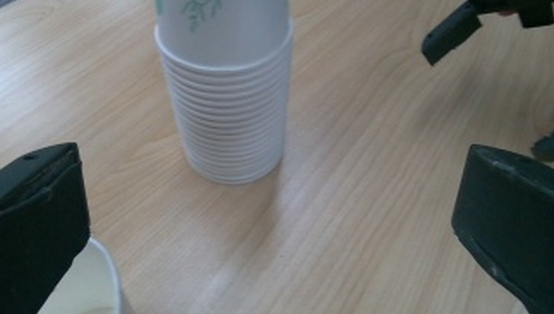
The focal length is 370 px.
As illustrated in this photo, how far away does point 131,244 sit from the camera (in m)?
0.222

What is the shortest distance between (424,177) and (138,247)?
7.65 inches

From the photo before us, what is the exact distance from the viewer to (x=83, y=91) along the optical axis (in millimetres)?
300

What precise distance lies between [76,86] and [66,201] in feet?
0.882

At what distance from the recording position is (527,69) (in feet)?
1.110

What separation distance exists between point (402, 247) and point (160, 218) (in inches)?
5.94

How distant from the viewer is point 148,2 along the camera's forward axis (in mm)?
384

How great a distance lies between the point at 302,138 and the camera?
27.9cm

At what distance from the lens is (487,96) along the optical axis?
314 millimetres

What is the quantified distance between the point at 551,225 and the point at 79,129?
29.0 cm

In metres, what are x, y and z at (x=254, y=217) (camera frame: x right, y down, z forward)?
(-0.015, 0.038, 0.238)

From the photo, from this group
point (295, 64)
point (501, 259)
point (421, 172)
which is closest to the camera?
point (501, 259)

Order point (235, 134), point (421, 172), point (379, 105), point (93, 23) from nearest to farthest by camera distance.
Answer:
point (235, 134)
point (421, 172)
point (379, 105)
point (93, 23)

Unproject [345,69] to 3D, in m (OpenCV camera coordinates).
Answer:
(0.058, -0.076, 0.329)

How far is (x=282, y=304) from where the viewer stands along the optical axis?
206 millimetres

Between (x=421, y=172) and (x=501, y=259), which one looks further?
(x=421, y=172)

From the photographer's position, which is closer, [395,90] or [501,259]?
[501,259]

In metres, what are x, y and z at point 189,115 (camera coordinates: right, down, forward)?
(-0.050, -0.023, 0.207)

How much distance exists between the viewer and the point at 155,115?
28.8cm

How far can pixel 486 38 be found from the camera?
36.4cm

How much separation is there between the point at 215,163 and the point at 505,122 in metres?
0.224

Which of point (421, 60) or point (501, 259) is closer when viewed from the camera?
point (501, 259)

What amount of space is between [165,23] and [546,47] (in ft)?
1.159
